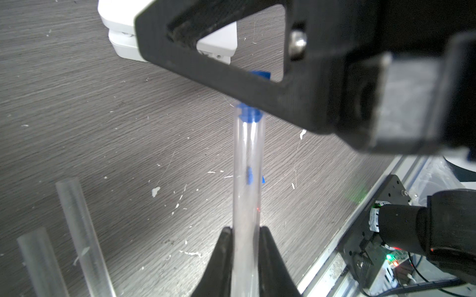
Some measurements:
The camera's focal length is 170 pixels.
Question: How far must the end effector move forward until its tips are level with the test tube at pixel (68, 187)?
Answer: 6.2 cm

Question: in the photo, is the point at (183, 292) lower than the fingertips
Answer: yes

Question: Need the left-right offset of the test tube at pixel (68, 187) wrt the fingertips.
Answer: left: 16.4 cm

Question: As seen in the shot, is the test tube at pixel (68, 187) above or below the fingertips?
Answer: above

